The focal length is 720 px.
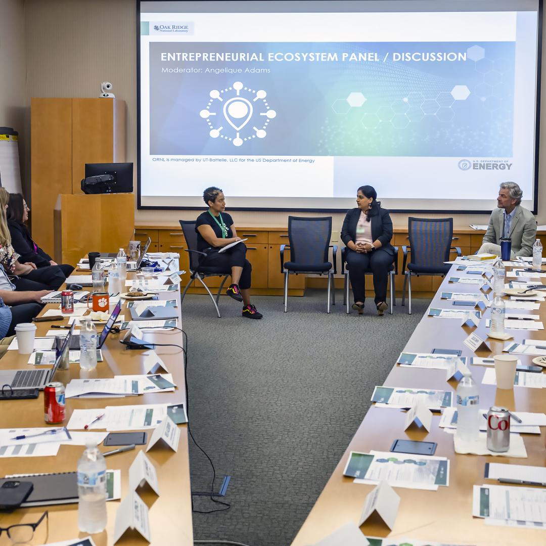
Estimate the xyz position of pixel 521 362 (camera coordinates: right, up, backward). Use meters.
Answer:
(0.99, -0.36, -2.87)

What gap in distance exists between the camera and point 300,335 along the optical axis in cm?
624

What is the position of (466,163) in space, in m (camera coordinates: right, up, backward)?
(2.22, 1.26, -8.24)

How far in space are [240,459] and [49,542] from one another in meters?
2.06

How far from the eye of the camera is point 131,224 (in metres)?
6.79

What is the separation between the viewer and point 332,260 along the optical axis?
25.6ft

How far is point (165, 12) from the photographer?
8.41 metres

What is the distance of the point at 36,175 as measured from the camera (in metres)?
8.26

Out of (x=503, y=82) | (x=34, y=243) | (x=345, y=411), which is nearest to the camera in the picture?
(x=345, y=411)

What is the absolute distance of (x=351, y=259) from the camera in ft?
23.8

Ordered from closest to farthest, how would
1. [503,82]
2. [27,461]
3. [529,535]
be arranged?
[529,535] → [27,461] → [503,82]

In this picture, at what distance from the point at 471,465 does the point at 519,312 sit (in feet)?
7.36

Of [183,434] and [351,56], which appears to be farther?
[351,56]

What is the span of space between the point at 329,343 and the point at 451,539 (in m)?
4.46

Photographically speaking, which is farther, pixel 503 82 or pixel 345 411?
pixel 503 82

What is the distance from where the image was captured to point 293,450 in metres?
3.61

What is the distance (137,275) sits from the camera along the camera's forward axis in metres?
5.25

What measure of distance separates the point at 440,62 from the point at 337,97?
122cm

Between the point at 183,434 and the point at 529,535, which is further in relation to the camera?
the point at 183,434

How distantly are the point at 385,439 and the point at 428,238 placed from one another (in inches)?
226

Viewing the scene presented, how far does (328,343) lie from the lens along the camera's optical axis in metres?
5.96

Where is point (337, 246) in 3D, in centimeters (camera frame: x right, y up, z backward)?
(74, 31, -830)

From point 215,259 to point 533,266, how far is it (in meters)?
2.95
